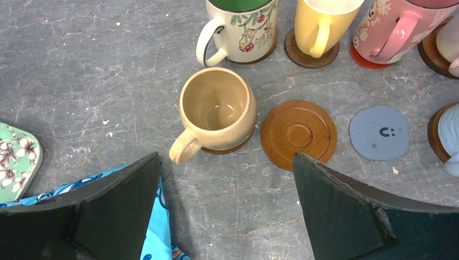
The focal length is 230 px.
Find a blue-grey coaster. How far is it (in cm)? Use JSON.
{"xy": [378, 125], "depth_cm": 34.4}
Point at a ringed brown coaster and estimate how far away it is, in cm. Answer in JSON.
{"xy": [299, 129], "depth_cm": 35.0}
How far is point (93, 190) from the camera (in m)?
0.085
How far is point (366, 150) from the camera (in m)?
0.335
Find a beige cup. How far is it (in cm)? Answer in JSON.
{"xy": [217, 98], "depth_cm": 35.0}
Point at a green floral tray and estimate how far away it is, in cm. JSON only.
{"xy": [21, 151], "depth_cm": 38.5}
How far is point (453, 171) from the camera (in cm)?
27.5
